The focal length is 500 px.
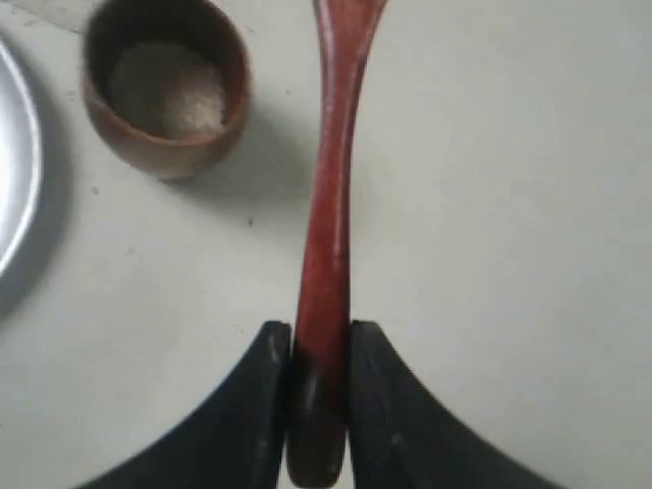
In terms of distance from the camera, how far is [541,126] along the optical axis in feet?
1.201

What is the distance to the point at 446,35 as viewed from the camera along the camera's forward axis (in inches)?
13.65

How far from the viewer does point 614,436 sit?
0.358 metres

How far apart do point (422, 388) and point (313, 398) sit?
26 mm

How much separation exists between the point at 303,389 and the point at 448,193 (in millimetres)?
252

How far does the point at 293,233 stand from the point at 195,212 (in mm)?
58

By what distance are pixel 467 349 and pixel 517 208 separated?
10.4 centimetres

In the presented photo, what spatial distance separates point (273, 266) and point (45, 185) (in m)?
0.125

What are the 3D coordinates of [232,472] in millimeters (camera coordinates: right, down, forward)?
(-11, 30, 61)

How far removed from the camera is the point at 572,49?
1.256ft

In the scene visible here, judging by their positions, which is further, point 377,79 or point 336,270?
point 377,79

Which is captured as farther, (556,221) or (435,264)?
(556,221)

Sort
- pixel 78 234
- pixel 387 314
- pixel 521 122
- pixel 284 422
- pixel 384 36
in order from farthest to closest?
pixel 521 122 → pixel 384 36 → pixel 387 314 → pixel 78 234 → pixel 284 422

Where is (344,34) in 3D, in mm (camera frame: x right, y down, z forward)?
(4, -41, 108)

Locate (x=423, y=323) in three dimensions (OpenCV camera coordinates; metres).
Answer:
(0.062, 0.064, 0.318)

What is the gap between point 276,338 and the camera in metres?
0.104

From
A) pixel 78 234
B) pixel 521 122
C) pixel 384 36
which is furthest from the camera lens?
pixel 521 122

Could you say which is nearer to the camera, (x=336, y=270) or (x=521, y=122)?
(x=336, y=270)

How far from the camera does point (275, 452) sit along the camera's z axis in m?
0.084

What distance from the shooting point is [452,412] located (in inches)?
12.52

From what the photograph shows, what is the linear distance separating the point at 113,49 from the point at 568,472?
37.6cm

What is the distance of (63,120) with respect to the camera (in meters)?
0.262

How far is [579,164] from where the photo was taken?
37.4 cm
